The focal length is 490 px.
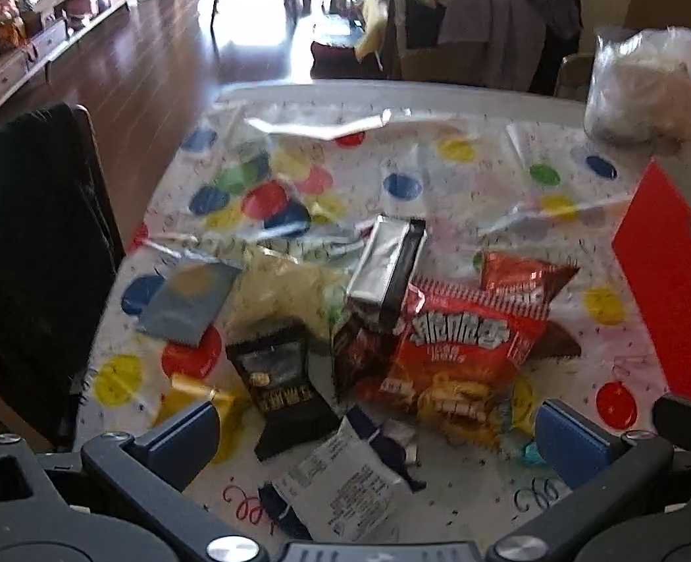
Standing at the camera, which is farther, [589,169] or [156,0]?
[156,0]

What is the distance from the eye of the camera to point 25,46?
2.08 metres

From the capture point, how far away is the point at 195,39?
302.6cm

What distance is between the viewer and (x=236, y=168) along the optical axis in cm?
49.8

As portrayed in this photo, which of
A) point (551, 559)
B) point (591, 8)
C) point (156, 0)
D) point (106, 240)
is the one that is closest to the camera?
point (551, 559)

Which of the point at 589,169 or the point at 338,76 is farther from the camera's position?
the point at 338,76

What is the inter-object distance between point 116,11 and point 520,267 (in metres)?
4.48

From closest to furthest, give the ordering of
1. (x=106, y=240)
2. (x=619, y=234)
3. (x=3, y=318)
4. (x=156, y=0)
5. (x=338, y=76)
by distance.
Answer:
(x=619, y=234) < (x=3, y=318) < (x=106, y=240) < (x=338, y=76) < (x=156, y=0)

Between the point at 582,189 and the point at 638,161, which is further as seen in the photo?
the point at 638,161

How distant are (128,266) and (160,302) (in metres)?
0.06

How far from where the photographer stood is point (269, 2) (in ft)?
10.99

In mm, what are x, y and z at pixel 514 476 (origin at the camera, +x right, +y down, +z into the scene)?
(105, 123, 280)

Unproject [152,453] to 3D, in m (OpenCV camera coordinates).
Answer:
(-0.043, 0.038, 0.099)

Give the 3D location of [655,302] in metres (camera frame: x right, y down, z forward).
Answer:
(0.262, 0.018, 0.359)

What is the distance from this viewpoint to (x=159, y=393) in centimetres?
31.1

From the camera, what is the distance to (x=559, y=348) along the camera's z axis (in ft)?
1.03

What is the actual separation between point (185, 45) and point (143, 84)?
0.63 m

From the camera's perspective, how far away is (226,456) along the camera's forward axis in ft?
0.93

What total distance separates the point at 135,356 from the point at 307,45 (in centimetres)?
299.6

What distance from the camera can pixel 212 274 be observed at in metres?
0.37

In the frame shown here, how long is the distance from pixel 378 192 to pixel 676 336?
30.6 centimetres

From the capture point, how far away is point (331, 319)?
33.2 centimetres

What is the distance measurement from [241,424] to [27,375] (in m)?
0.44
